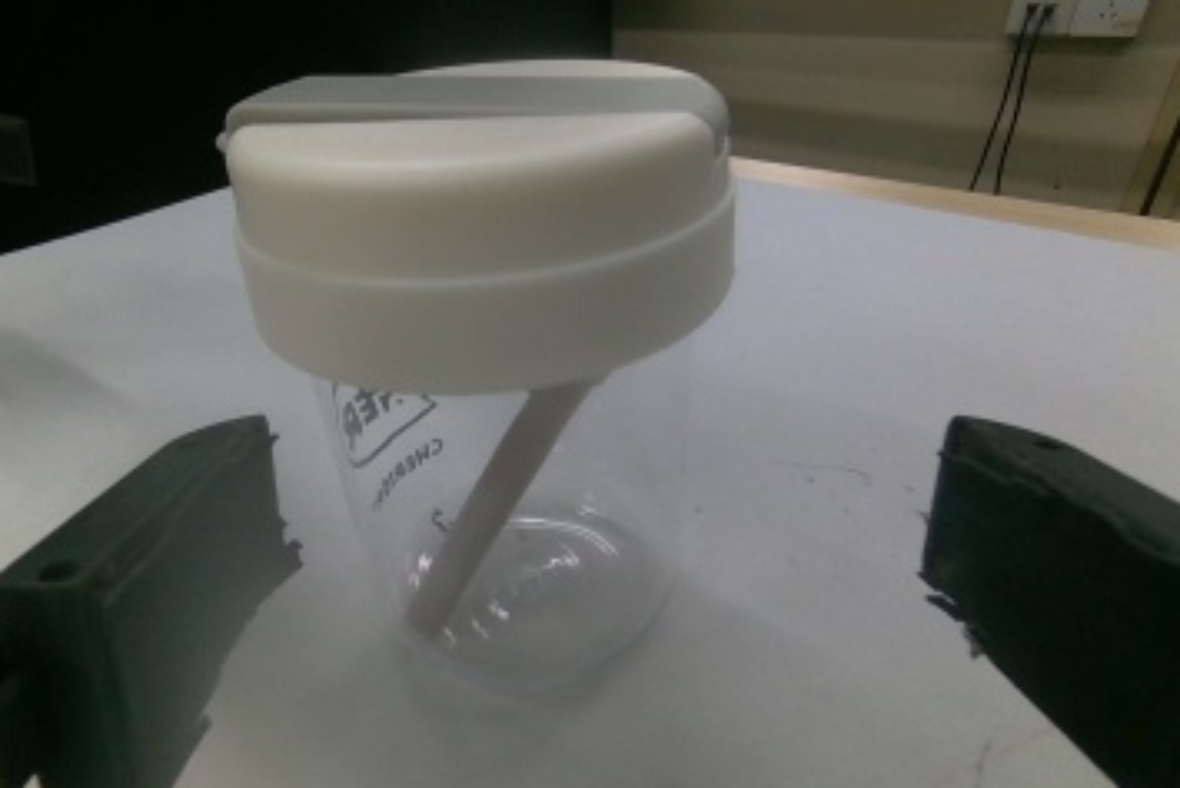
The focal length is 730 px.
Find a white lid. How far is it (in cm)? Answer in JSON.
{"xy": [490, 254], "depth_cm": 8.9}
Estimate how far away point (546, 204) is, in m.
0.088
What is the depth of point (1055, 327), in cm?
26.9
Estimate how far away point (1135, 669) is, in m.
0.066
